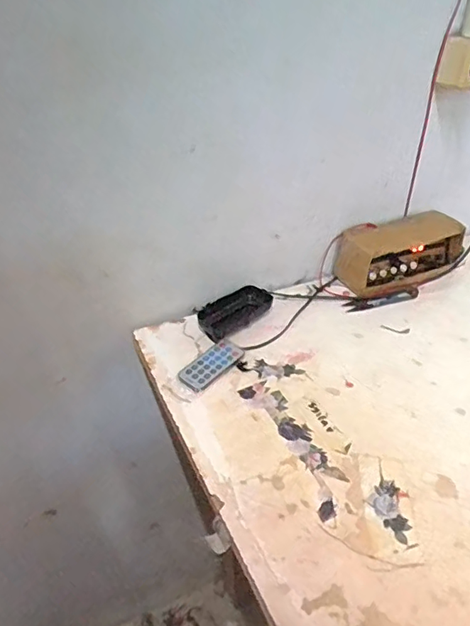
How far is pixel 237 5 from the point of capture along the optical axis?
0.499 metres

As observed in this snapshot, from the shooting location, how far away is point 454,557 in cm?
42.8

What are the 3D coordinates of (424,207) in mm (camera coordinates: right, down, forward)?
(292, -163, 774)

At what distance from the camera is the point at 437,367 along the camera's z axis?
605 mm

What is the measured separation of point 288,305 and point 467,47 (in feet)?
1.264

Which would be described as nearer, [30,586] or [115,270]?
[115,270]

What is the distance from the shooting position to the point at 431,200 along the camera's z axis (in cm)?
77.2

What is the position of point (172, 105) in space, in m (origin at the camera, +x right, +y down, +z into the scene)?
(-0.063, -0.209, 0.504)

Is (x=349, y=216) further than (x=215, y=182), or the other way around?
(x=349, y=216)

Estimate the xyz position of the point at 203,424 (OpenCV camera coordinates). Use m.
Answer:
(-0.034, 0.123, 0.549)

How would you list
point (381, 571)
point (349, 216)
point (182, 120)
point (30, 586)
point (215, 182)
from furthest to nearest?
point (30, 586) → point (349, 216) → point (215, 182) → point (182, 120) → point (381, 571)

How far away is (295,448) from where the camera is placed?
51.8cm

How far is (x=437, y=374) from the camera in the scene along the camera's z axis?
59.7 cm

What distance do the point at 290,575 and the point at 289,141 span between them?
1.540ft

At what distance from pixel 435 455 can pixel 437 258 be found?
1.099ft

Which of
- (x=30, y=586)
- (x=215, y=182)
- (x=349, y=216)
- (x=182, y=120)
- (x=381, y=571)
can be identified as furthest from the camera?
(x=30, y=586)

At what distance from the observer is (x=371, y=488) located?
48.1cm

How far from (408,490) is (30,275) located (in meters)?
0.447

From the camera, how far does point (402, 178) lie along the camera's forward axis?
0.719 m

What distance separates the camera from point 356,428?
535mm

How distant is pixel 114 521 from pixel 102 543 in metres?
0.050

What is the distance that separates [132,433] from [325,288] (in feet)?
1.243

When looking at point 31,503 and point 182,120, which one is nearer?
point 182,120
